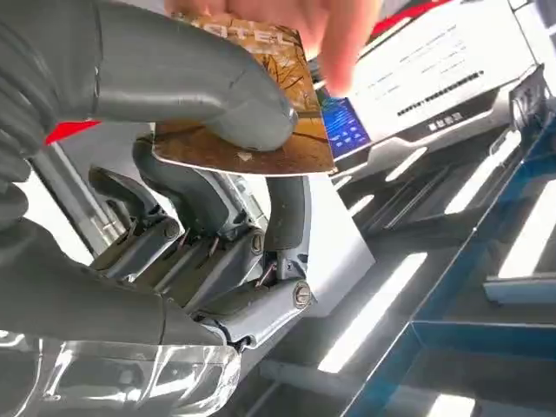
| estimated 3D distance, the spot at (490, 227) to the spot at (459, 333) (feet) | 3.7 |
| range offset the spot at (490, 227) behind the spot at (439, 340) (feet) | 2.2 |
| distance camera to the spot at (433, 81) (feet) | 18.5 |
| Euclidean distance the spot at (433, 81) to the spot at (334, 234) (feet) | 11.3 |
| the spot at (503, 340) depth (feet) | 6.4 |
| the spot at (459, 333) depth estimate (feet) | 6.9 |
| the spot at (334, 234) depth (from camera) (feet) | 12.0 |
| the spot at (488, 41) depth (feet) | 17.0 |
